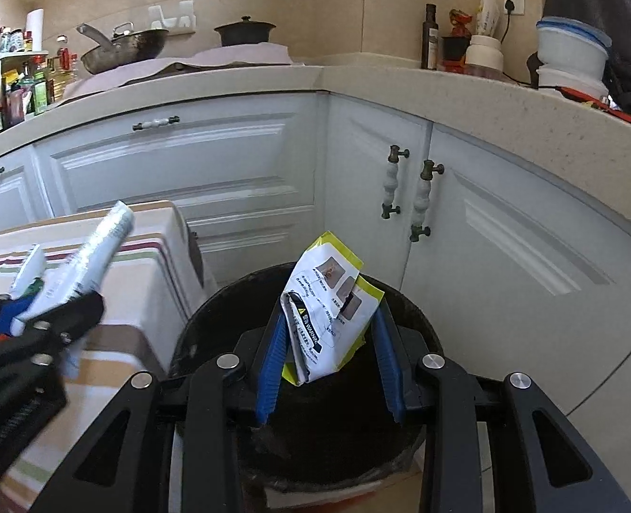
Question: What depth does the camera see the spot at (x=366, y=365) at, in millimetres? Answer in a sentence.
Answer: The estimated depth of the spot at (x=366, y=365) from the camera is 317mm.

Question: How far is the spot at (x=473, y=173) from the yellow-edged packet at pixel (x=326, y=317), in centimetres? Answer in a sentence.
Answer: The real-world distance between the spot at (x=473, y=173) and the yellow-edged packet at pixel (x=326, y=317) is approximately 27.0cm.

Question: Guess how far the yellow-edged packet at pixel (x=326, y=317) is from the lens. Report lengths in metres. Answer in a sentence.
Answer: The yellow-edged packet at pixel (x=326, y=317) appears at a camera distance of 0.111m.

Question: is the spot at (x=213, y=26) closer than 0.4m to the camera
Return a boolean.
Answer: False

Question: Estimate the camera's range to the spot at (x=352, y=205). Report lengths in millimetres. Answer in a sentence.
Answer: Along the camera's viewing axis, the spot at (x=352, y=205) is 636mm out.

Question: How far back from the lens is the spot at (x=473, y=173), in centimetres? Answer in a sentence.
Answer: Looking through the camera, the spot at (x=473, y=173) is about 28.5cm away.

